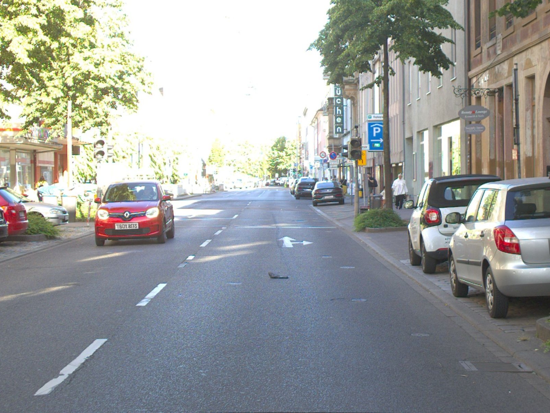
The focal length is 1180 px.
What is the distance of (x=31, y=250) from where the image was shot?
82.8ft

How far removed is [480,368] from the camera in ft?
32.1

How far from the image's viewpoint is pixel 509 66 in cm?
3285

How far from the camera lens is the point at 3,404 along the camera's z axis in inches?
319

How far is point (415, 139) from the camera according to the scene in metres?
55.3

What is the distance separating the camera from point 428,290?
16.5 m

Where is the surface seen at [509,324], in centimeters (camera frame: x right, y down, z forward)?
(247, 123, 1241)

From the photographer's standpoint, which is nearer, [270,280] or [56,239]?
[270,280]

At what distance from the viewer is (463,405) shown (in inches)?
322

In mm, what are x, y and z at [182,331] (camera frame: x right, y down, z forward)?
(-947, 1257, 11989)

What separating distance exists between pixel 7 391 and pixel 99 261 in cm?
1362

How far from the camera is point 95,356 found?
10.3 m

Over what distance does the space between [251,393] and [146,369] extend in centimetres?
147

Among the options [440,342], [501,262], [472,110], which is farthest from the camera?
[472,110]

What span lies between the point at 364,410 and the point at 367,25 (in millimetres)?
25951

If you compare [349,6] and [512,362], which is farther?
[349,6]

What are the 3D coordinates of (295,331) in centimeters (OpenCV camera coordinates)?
(20, 126, 1188)

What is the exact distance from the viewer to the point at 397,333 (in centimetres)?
1192

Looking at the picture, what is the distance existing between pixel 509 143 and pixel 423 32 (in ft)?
14.8

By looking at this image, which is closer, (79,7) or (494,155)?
(79,7)

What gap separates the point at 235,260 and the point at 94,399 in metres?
13.4

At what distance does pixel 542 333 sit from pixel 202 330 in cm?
340

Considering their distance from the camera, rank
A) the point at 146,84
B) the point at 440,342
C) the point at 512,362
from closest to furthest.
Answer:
1. the point at 512,362
2. the point at 440,342
3. the point at 146,84
